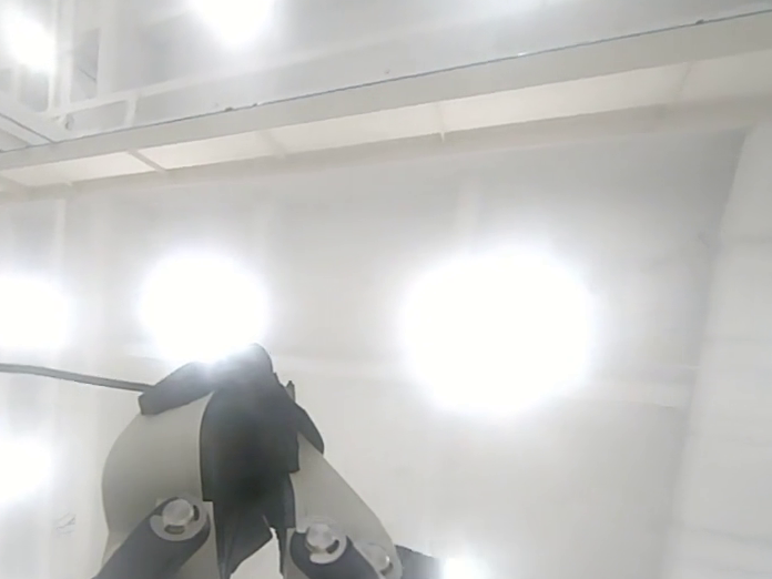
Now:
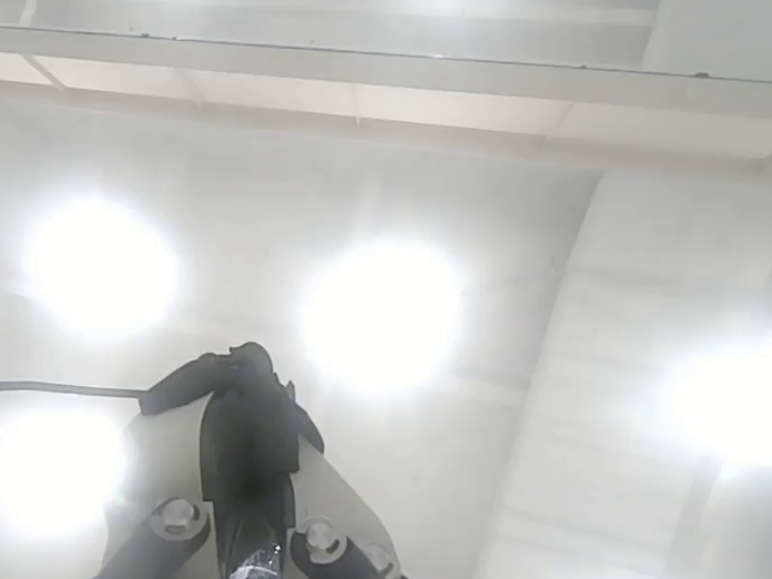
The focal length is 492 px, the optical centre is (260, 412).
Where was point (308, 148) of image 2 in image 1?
[395, 173]
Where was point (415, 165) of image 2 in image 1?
[513, 166]
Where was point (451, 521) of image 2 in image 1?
[613, 544]
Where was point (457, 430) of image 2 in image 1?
[605, 440]
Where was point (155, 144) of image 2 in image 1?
[247, 201]
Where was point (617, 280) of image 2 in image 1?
out of view
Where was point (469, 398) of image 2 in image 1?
[615, 403]
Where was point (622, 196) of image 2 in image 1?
out of view
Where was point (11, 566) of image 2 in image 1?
out of view
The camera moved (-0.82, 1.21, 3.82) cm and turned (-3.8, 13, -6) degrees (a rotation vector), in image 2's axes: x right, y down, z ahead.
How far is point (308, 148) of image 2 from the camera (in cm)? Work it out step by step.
Same point in image 1: (395, 173)
Lens distortion: small
Corrected for the turn = (395, 173) rotated by (3.8, -13, 6) degrees = (308, 152)
Disparity in y = 152 - 148 = 4 px, too small to triangulate
Depth ≈ 482.7 cm
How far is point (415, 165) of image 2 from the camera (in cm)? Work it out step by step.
Same point in image 1: (513, 166)
Lens distortion: small
Corrected for the turn = (513, 166) rotated by (3.8, -13, 6) degrees = (414, 169)
Disparity in y = 169 - 165 = 4 px, too small to triangulate
Depth ≈ 466.7 cm
